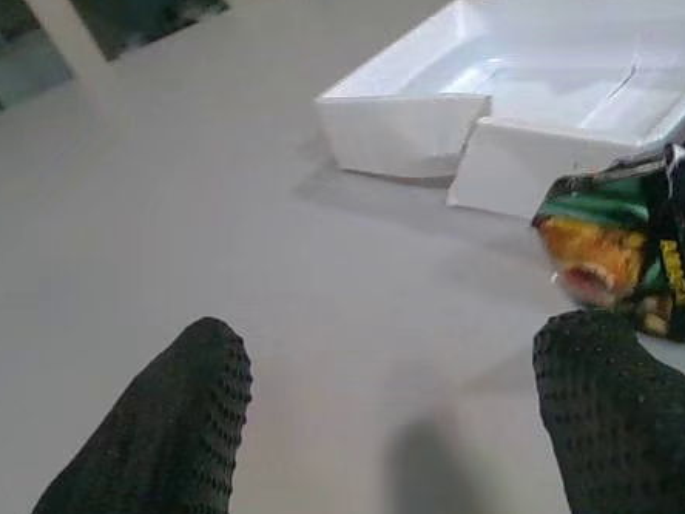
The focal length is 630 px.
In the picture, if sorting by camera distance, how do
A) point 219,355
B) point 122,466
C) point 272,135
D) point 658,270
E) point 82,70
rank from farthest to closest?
point 82,70, point 272,135, point 658,270, point 219,355, point 122,466

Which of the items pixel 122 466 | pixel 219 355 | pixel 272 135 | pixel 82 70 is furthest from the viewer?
pixel 82 70

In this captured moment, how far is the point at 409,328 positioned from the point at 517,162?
0.062 meters

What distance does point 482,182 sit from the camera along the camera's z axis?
207mm

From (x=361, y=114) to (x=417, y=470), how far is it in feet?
0.484

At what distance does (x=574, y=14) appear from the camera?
0.851 feet

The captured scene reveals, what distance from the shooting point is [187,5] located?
1.133 m

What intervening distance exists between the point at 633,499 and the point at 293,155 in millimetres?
257

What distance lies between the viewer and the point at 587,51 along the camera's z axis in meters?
0.260

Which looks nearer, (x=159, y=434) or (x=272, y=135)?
(x=159, y=434)

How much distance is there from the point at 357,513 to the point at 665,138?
0.122m

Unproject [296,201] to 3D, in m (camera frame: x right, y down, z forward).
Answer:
(-0.020, -0.023, 0.269)

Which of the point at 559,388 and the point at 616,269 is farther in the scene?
the point at 616,269

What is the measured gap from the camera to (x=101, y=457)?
2.62 inches

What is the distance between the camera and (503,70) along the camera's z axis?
0.289 meters

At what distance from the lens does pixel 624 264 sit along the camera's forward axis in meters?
0.137

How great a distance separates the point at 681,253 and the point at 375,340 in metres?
0.082

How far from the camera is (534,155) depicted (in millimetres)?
187

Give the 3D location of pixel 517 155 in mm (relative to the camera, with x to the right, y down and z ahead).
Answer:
(53, -31, 192)

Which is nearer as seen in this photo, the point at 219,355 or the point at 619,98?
the point at 219,355

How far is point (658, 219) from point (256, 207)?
0.588ft

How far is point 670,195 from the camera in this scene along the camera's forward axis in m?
0.129

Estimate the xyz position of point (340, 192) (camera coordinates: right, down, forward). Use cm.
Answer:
(-0.1, -2.6, 26.1)
